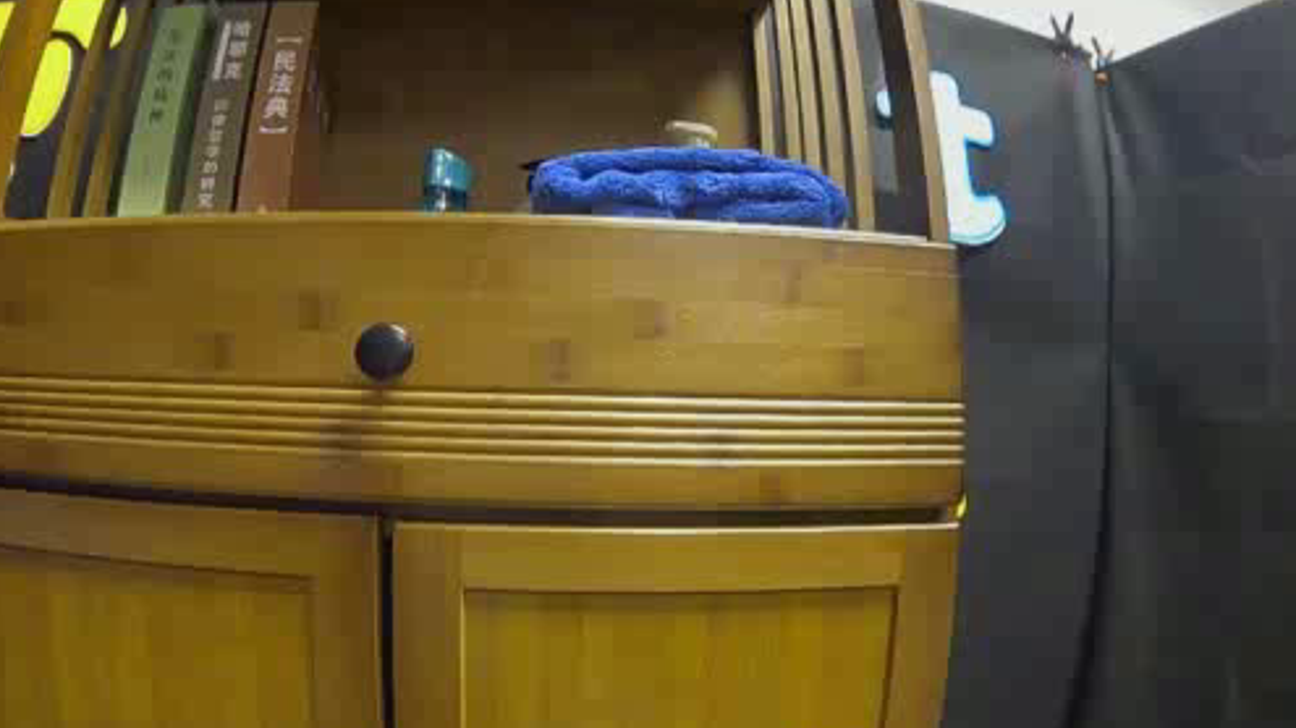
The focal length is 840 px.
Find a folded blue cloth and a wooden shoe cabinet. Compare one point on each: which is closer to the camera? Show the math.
Folded blue cloth: at (689, 184), depth ≈ 45.0 cm
Wooden shoe cabinet: at (441, 365), depth ≈ 36.0 cm
Compare the depths: 36.0 < 45.0
Closer: wooden shoe cabinet
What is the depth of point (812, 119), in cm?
65.3
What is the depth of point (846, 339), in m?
0.368
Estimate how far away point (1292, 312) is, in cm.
65.8
